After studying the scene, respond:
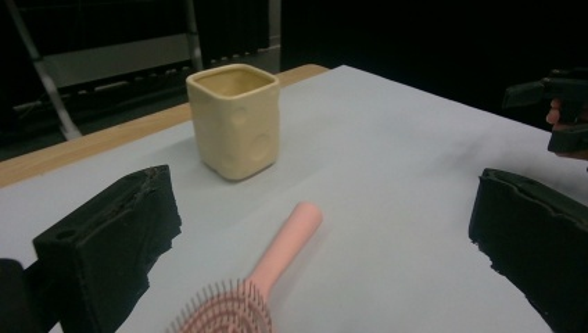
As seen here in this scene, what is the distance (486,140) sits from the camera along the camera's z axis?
45.7 centimetres

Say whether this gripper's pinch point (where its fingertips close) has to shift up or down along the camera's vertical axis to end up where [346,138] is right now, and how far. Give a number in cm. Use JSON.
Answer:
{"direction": "up", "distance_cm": 5.0}

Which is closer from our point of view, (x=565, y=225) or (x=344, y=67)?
(x=565, y=225)

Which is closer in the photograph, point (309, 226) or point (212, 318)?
point (212, 318)

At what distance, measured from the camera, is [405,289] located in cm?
25.8

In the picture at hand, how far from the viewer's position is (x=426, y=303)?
249mm

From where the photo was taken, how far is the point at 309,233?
0.917 feet

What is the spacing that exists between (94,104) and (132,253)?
2124 millimetres

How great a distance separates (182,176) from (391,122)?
332 millimetres

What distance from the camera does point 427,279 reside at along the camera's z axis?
0.27 meters

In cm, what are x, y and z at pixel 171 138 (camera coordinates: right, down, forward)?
(-17.6, -4.1, 43.0)

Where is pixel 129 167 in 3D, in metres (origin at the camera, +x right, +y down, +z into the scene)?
(-0.205, 0.000, 0.373)

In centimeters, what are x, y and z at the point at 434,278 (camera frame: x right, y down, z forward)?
(12.6, 9.9, 26.7)

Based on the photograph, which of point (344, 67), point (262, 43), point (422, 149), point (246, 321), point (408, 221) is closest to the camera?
point (246, 321)

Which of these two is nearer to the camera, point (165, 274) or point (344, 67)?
point (165, 274)

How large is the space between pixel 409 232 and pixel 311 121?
242mm

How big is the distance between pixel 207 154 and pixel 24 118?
1893 mm

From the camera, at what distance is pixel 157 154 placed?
39.6cm

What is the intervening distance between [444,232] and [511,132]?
0.28 m

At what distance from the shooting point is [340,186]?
1.186ft

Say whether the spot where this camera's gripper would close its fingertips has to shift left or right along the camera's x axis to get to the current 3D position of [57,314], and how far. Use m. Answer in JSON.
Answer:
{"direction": "left", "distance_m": 0.057}

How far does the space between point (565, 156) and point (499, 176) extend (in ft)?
1.07

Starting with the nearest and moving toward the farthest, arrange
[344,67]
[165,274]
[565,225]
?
1. [565,225]
2. [165,274]
3. [344,67]

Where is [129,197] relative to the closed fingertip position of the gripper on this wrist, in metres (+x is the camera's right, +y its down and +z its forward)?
(-0.048, 0.000, -0.043)

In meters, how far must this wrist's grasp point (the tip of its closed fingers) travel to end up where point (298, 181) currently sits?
0.25

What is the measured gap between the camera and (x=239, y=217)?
1.037 feet

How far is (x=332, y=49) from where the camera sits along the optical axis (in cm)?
101.9
